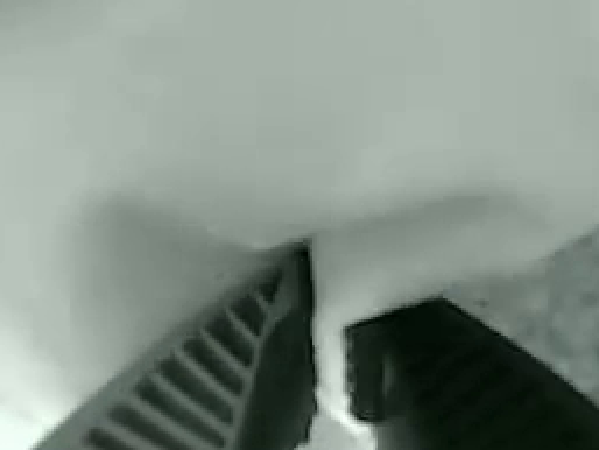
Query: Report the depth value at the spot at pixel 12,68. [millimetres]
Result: 143
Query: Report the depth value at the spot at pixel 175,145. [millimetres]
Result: 144
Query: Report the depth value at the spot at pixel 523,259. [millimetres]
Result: 142
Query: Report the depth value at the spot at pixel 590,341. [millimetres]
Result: 127
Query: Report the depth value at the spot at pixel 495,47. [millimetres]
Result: 134
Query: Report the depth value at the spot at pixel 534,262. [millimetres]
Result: 139
